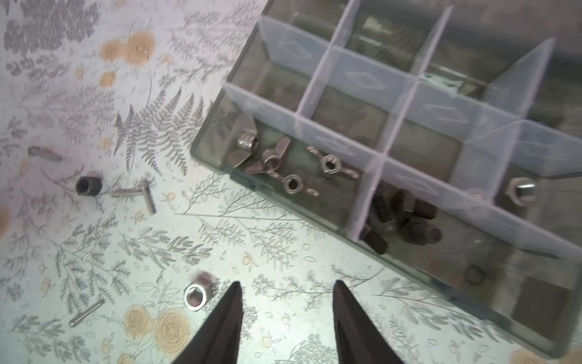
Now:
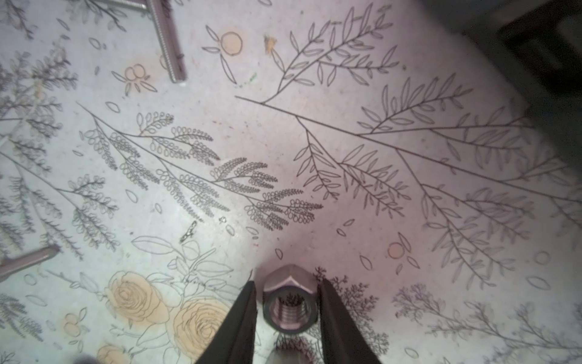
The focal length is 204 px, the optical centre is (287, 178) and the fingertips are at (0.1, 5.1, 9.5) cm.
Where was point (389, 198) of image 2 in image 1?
[237, 237]
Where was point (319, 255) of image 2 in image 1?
[215, 271]
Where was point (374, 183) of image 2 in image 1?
[230, 233]
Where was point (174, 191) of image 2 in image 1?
[153, 258]
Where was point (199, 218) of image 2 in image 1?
[164, 268]
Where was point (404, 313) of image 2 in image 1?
[258, 292]
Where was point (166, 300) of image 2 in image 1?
[151, 316]
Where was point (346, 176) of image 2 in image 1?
[219, 233]
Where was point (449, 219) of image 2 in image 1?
[263, 240]
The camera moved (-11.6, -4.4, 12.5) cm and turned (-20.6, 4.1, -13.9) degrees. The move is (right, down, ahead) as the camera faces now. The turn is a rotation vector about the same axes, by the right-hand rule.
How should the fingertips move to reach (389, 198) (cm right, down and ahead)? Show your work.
Same point in image 1: (237, 237)
Lens distortion: small
With the camera's turn undone = (237, 237) rotated by (20.6, -4.1, 13.9) degrees = (219, 148)
Disparity in x = 219 - 389 = -170 px
Pixels from centre = 219 - 287 = -68 px
Depth = (focal length · move right - pixels from centre · move ahead) / disparity = (204 · (-11.6) - (-68) · 12.5) / (-170) = (-2366.4 - (-850)) / (-170) = -1516.4 / (-170) = 8.9 cm
Right of the camera = (x - centre x) · depth / focal length = (389 - 287) · 8.9 / 204 = 4.5 cm
Down from the camera = (y - centre y) · depth / focal length = (198 - 178) · 8.9 / 204 = 0.9 cm
Offset = (right, down, depth) - fingertips = (4.5, 0.9, 8.9) - (0.1, 5.1, 9.5) = (4.4, -4.2, -0.6) cm
If I closed now, would that point be between the fingertips? no
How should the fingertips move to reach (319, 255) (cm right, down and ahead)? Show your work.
Same point in image 1: (215, 271)
Lens distortion: small
With the camera's turn undone = (215, 271) rotated by (20.6, -4.1, 13.9) degrees = (193, 174)
Disparity in x = 193 - 319 = -126 px
Pixels from centre = 193 - 287 = -94 px
Depth = (focal length · move right - pixels from centre · move ahead) / disparity = (204 · (-11.6) - (-94) · 12.5) / (-126) = (-2366.4 - (-1175)) / (-126) = -1191.4 / (-126) = 9.5 cm
Right of the camera ≈ 1.5 cm
Down from the camera ≈ 3.3 cm
Offset = (right, down, depth) - fingertips = (1.5, 3.3, 9.5) - (0.1, 5.1, 9.5) = (1.4, -1.8, 0.0) cm
If I closed now, would that point be between the fingertips? maybe
